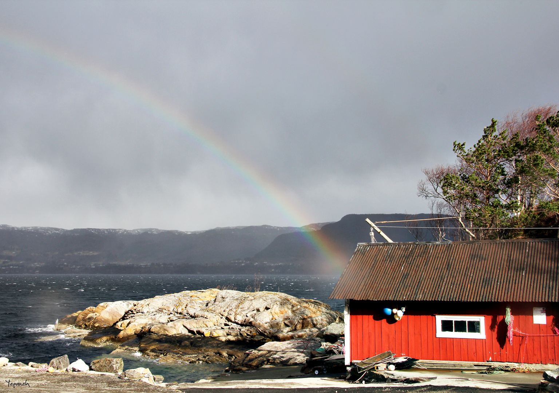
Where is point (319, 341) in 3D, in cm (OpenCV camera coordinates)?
(283, 1018, 2916)

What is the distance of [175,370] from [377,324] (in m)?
13.3

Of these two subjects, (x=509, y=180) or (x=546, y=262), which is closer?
(x=546, y=262)

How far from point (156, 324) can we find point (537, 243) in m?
29.9

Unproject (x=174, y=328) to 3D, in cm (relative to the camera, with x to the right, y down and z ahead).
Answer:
(-886, 1114, 3509)

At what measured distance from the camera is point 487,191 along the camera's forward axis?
103 ft

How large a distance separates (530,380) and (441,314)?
3909 mm

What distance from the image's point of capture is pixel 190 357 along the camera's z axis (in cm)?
2802

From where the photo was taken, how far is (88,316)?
42531mm

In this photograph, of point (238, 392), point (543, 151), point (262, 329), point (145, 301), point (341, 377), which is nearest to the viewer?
point (238, 392)

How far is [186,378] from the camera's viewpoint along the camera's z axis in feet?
74.1

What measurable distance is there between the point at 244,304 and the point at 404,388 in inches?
976

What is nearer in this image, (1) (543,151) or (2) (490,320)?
(2) (490,320)

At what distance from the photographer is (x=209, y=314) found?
36.9 meters

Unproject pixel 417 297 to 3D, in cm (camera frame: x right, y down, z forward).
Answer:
(582, 423, 1742)

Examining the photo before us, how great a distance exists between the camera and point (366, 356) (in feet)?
60.4

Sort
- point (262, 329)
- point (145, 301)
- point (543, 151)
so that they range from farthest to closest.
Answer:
1. point (145, 301)
2. point (262, 329)
3. point (543, 151)

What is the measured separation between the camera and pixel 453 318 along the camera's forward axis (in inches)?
687

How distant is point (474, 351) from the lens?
17188 mm

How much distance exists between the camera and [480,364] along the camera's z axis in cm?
1689

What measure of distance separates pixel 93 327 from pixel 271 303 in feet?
60.6

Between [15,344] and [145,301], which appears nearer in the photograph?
[15,344]

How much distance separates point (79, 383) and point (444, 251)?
658 inches
